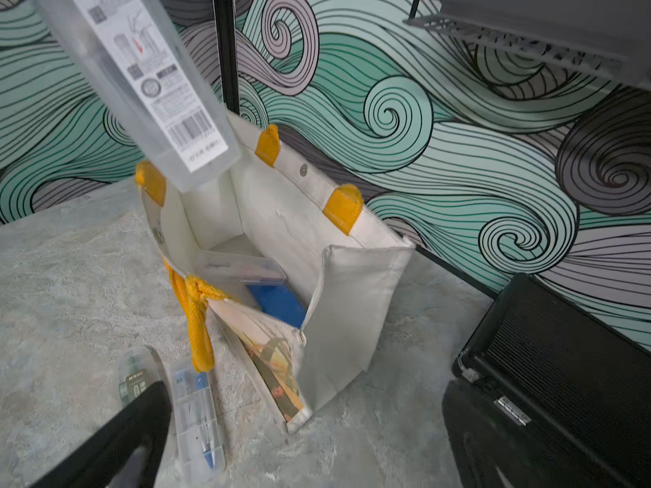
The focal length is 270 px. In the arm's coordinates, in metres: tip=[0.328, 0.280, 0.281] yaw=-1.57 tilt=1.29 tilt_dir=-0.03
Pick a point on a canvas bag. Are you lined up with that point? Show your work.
Canvas bag: at (274, 210)
Spot straight below the gripper: below the picture
Gap right in the picture ≈ -0.024 m
Gap up in the picture ≈ 0.242 m
Picture right, in the arm's axes = (cos(yaw), sin(yaw)) = (cos(-1.57), sin(-1.57)) = (0.001, -1.000)
Picture up, in the arm's axes = (-sin(yaw), cos(yaw)) = (1.000, 0.001)
Move = gap right · picture right + gap up · picture up = -0.024 · (0.001, -1.000) + 0.242 · (1.000, 0.001) = (0.242, 0.024) m
Goal = tip + move = (0.328, 0.280) + (0.242, 0.024) = (0.570, 0.304) m
Length of the move = √(0.242² + 0.024²) = 0.243 m
Lined up (within 0.02 m)? 0.243 ≥ 0.02, so no
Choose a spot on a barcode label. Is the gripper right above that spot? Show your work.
Barcode label: at (186, 131)
Spot straight below the gripper: below the picture
Gap right in the picture ≈ -0.066 m
Gap up in the picture ≈ 0.104 m
Picture right, in the arm's axes = (cos(yaw), sin(yaw)) = (cos(-1.57), sin(-1.57)) = (0.001, -1.000)
Picture up, in the arm's axes = (-sin(yaw), cos(yaw)) = (1.000, 0.001)
Move = gap right · picture right + gap up · picture up = -0.066 · (0.001, -1.000) + 0.104 · (1.000, 0.001) = (0.104, 0.066) m
Goal = tip + move = (0.328, 0.280) + (0.104, 0.066) = (0.432, 0.346) m
Length of the move = √(0.104² + 0.066²) = 0.123 m
Lined up (within 0.02 m)? 0.123 ≥ 0.02, so no
